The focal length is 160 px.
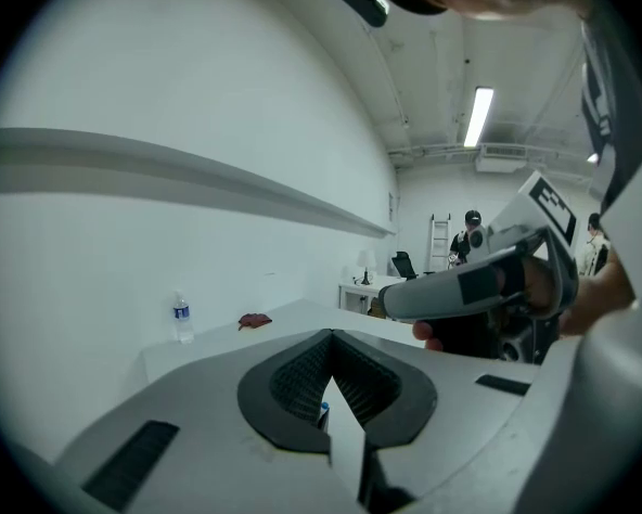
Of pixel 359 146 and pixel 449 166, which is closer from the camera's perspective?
pixel 359 146

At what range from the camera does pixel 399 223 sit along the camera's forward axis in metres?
3.187

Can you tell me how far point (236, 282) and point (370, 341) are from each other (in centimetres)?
74.7

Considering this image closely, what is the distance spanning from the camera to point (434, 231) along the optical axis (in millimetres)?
2793

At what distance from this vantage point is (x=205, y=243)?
57.2 cm

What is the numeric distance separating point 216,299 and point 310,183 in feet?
2.465

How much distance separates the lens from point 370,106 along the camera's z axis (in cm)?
154.8

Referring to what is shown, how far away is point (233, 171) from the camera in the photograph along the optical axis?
0.545 meters

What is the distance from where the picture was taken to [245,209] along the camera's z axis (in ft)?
2.313

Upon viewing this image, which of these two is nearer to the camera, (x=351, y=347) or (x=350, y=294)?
(x=351, y=347)

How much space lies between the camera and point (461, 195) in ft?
8.158

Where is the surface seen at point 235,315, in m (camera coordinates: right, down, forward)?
(-0.404, 0.277, 0.708)

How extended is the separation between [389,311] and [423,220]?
11.659 feet

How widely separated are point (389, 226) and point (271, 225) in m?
2.359

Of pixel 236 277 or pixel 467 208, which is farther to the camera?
pixel 467 208

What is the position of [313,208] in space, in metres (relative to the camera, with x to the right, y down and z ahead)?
(-0.050, -0.339, 1.114)

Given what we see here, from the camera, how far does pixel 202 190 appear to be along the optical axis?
1.737 feet
